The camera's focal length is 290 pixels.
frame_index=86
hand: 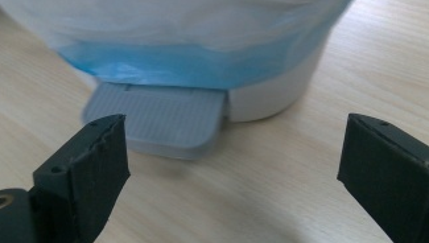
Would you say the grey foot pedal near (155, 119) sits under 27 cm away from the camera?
yep
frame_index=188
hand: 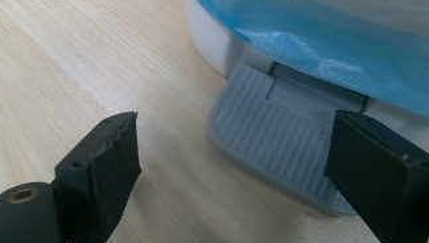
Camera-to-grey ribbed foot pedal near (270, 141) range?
approx. 9.6 cm
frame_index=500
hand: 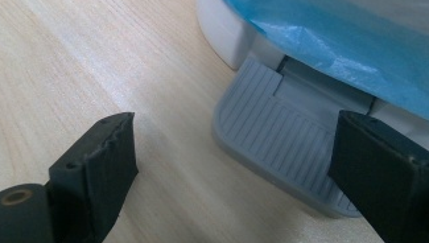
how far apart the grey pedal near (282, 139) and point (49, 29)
approx. 11.3 cm
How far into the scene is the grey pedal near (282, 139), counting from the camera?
approx. 11.2 cm
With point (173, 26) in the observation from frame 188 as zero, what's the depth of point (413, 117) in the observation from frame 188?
approx. -5.2 cm
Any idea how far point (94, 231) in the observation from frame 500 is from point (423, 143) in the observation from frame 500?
approx. 9.7 cm
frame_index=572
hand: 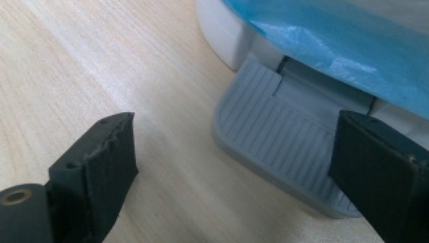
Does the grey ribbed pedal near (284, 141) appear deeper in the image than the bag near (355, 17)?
yep
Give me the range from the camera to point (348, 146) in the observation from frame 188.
approx. 8.3 cm
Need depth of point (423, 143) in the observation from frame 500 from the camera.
approx. 9.0 cm
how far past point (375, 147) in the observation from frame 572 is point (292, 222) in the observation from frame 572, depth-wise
approx. 3.5 cm
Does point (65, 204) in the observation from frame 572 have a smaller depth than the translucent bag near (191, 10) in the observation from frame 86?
yep
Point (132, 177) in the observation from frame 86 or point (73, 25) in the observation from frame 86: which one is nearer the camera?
point (73, 25) in the observation from frame 86
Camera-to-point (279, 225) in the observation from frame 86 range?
approx. 13.9 cm
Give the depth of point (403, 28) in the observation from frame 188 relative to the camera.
approx. 7.0 cm
